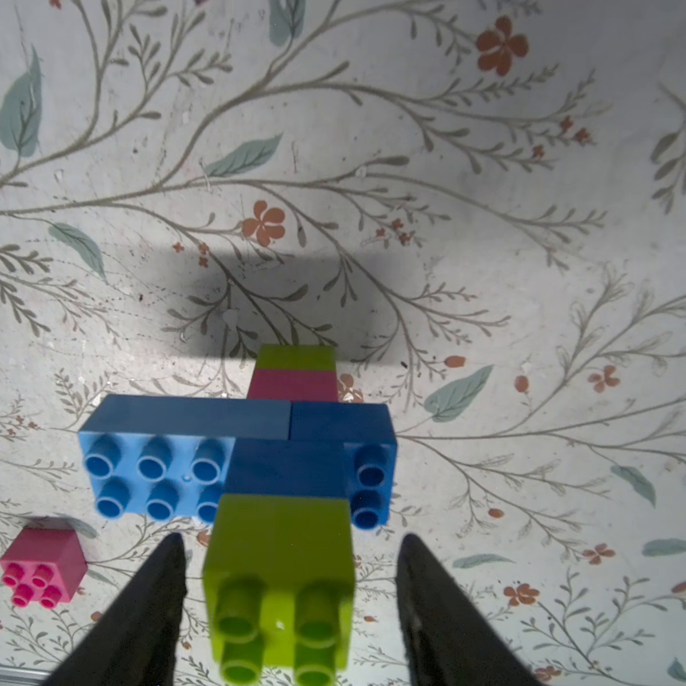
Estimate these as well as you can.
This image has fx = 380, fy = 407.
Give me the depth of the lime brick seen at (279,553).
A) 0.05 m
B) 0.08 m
B
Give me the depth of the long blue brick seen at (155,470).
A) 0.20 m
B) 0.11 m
B
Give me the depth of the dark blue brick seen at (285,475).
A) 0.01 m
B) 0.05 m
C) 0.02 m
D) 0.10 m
D
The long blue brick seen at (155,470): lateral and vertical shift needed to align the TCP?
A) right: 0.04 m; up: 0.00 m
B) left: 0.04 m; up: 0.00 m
B
